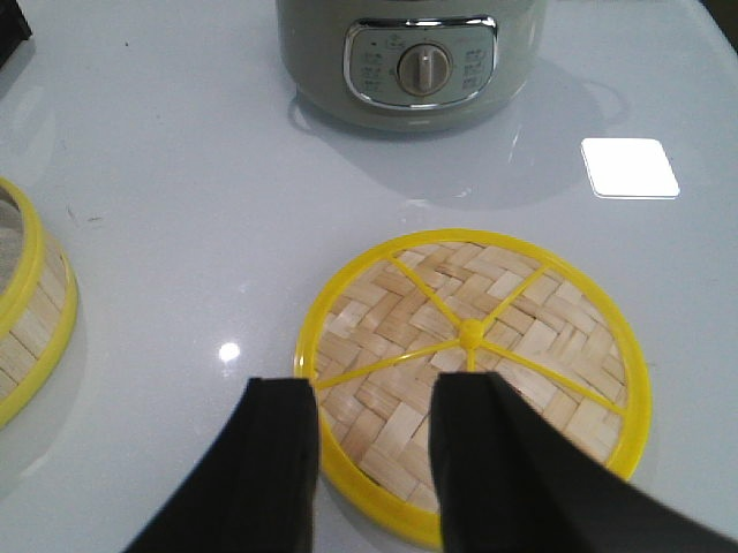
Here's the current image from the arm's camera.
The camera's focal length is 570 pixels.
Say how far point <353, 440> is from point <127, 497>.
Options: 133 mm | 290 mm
133 mm
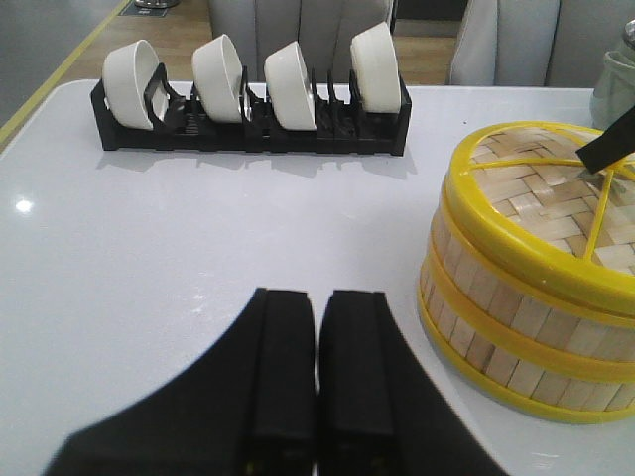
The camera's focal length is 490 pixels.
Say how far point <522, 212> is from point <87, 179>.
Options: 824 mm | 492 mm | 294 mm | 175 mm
492 mm
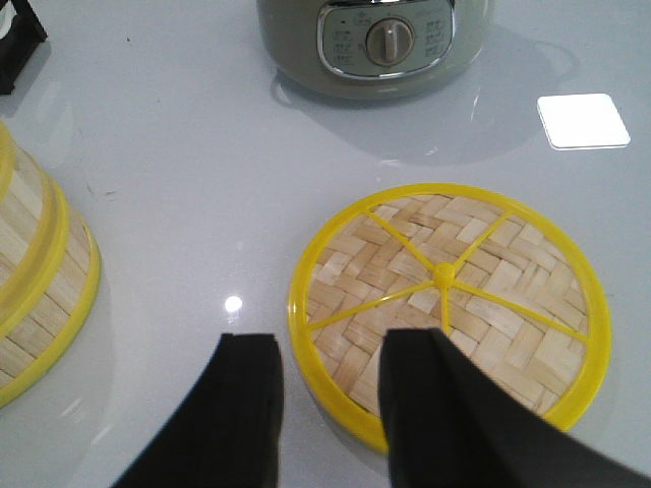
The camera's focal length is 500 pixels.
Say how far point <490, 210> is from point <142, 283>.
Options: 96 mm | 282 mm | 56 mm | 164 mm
282 mm
